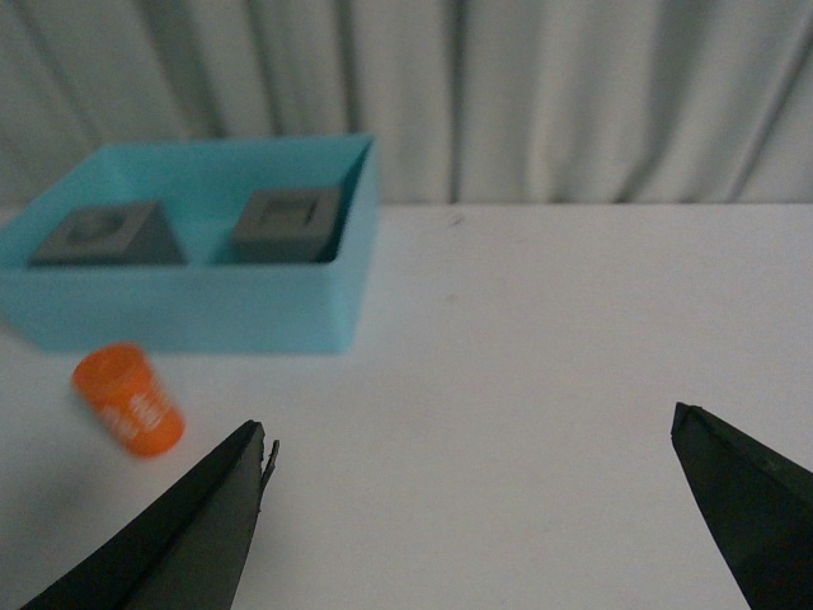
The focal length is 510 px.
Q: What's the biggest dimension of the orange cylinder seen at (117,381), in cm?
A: about 8.9 cm
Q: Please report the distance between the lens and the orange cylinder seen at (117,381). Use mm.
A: about 334 mm
